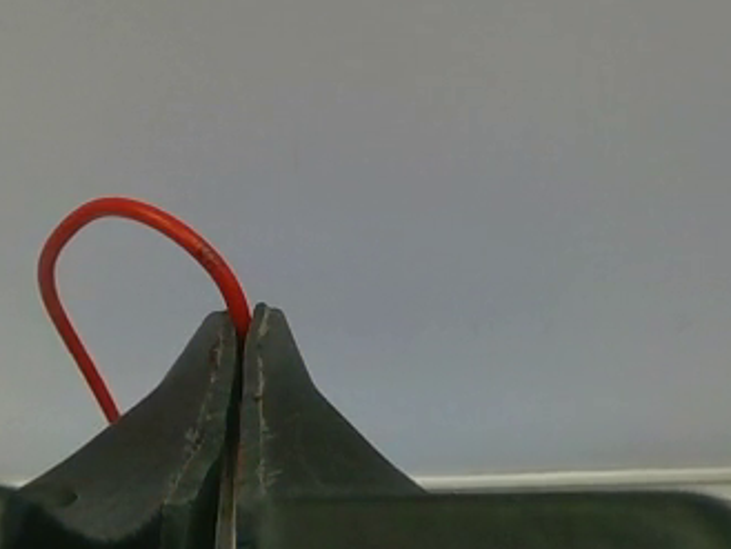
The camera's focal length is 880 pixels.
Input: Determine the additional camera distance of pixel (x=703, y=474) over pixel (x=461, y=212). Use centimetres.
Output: 19.4
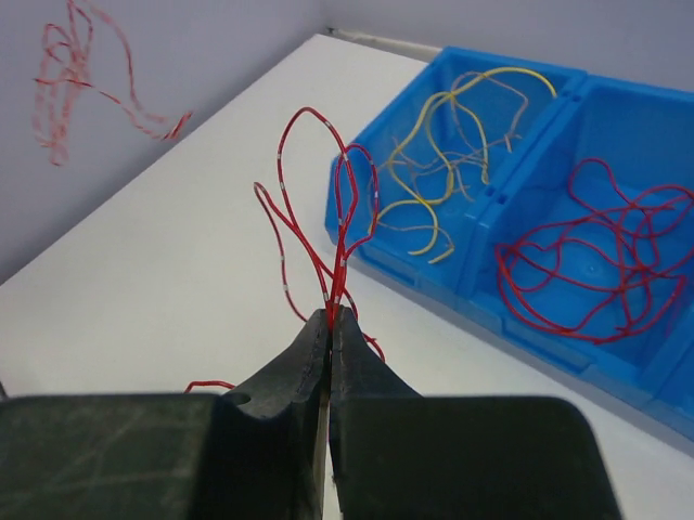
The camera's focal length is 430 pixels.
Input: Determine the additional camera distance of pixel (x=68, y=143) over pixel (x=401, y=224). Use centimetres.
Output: 11.0
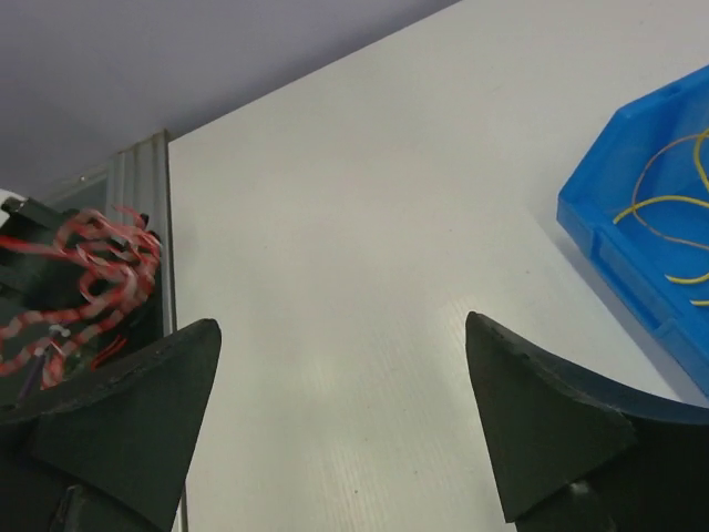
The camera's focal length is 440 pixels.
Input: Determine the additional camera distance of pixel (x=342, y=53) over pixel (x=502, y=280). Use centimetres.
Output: 24.7
